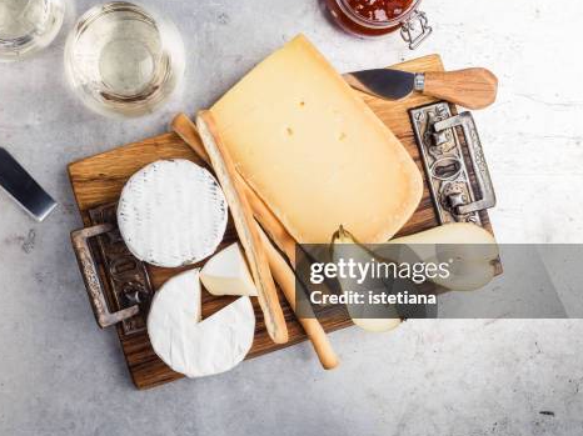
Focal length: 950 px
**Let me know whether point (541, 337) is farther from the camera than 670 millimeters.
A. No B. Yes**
B.

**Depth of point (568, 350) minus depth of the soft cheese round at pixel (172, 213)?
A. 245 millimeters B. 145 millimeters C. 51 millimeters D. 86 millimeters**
B.

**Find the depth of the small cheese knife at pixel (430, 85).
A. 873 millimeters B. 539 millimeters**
A.

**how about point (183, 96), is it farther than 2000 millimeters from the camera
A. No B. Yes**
A.

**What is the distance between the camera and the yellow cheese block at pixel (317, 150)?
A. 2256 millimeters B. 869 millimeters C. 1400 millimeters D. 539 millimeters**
B.

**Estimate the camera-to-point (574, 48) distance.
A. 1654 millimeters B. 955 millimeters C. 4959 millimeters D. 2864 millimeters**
B.

